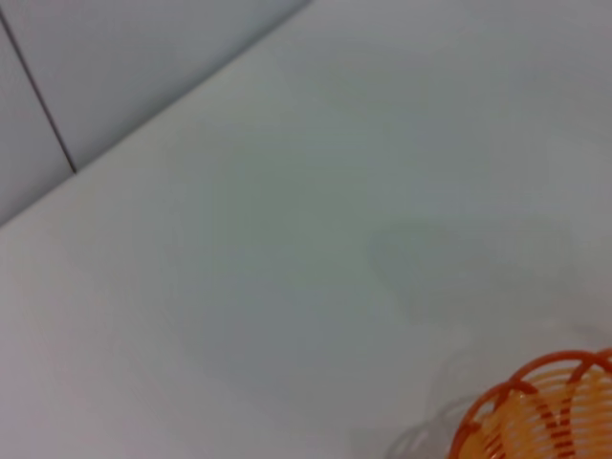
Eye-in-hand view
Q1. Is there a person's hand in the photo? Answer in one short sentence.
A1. No, there is no hand in the photo.

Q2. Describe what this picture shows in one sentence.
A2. Part of a woven basket with a looped rim sits in the bottom right corner of a plain pale surface, with a pale panelled area at the top left.

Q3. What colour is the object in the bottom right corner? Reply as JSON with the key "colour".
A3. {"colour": "orange"}

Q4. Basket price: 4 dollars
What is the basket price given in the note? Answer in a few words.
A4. 4 dollars

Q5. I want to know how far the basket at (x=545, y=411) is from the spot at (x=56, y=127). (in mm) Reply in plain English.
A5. The basket at (x=545, y=411) and the spot at (x=56, y=127) sit about 285 mm from each other.

